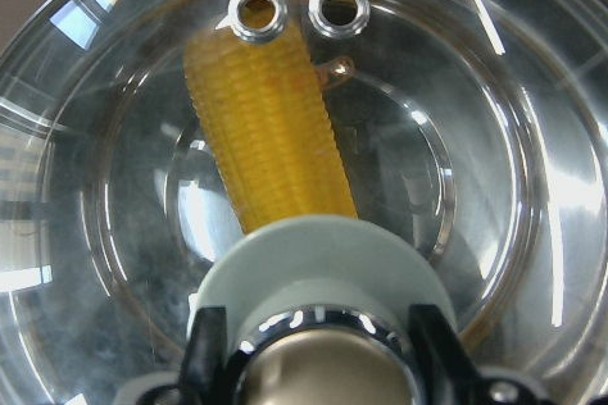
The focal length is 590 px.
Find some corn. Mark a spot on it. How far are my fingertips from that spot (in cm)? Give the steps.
Where the fingertips would meet: pixel (317, 337), depth: about 16.0 cm
Corn: pixel (270, 132), depth: about 21.8 cm
Ahead = object depth - fingertip depth = 21.8 - 16.0 = 5.8 cm
Right of the fingertips: about -1.3 cm
Down from the fingertips: about -5.4 cm
Straight-line distance = sqrt(ahead^2 + right^2 + down^2) = sqrt(5.8^2 + (-1.3)^2 + (-5.4)^2) = 8.0 cm
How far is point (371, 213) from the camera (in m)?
0.28
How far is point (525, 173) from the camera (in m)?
0.25
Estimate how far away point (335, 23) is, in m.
0.22
